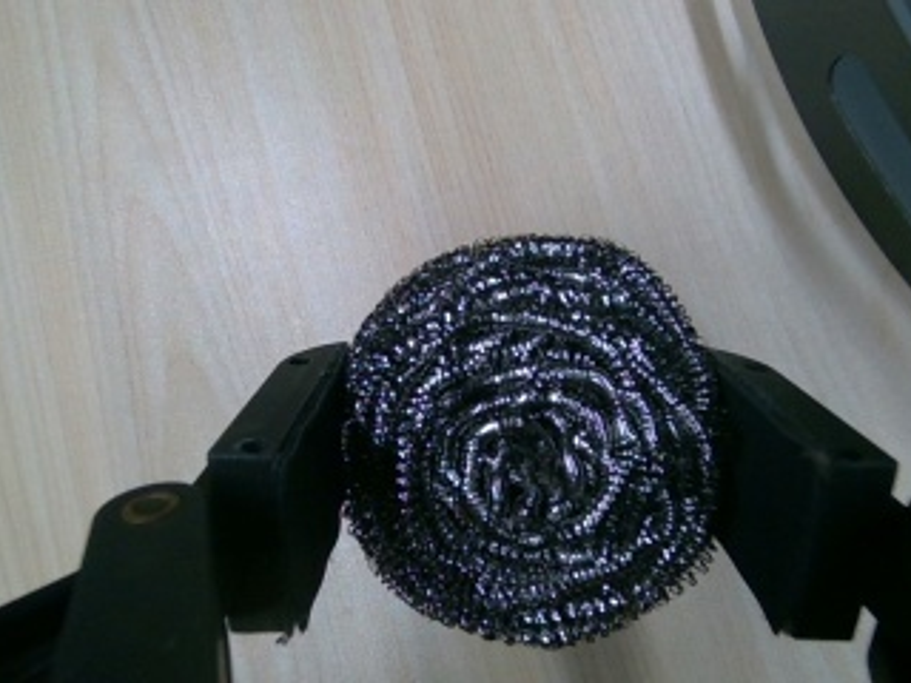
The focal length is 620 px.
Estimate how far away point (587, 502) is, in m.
0.068
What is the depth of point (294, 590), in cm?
6.7
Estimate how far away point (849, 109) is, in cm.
13.2
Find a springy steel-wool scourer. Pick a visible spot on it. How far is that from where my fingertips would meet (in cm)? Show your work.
Where the fingertips would meet: pixel (506, 377), depth ≈ 11.2 cm
Springy steel-wool scourer: pixel (528, 433), depth ≈ 6.8 cm
Ahead = object depth - fingertip depth = 6.8 - 11.2 = -4.4 cm
Right of the fingertips ≈ -0.1 cm
Down from the fingertips ≈ 0.4 cm
Total distance = sqrt(ahead^2 + right^2 + down^2) = sqrt((-4.4)^2 + (-0.1)^2 + 0.4^2) = 4.4 cm
